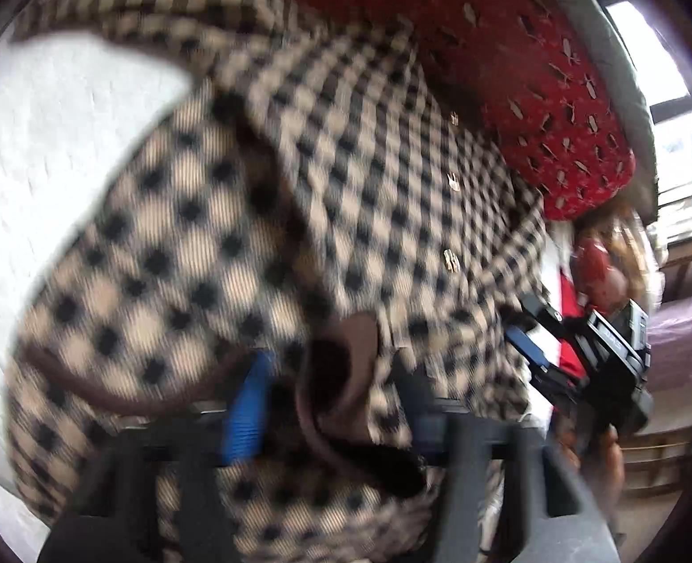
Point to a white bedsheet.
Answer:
(54, 147)

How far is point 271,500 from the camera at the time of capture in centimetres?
11.3

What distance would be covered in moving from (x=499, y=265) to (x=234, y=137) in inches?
10.83

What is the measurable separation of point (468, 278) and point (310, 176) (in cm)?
16.8

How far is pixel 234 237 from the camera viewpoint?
0.123m

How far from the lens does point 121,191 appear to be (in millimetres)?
95

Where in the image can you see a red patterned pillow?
(542, 103)

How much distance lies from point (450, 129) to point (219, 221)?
0.280 meters

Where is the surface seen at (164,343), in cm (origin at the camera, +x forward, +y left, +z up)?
(9.9, 8.0, -2.7)

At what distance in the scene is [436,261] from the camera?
204 mm

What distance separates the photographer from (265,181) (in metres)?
0.130

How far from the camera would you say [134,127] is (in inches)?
3.94

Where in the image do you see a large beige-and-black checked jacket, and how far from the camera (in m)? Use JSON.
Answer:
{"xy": [342, 192], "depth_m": 0.161}

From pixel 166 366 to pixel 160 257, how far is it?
50 mm

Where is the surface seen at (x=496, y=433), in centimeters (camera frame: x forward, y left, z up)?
(7.9, -5.7, -5.5)

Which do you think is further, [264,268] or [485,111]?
[485,111]

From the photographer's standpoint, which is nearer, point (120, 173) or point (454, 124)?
point (120, 173)

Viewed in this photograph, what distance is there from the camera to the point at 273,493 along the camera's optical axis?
4.53 inches

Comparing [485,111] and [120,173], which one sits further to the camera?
[485,111]

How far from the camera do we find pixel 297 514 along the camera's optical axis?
11.8 centimetres
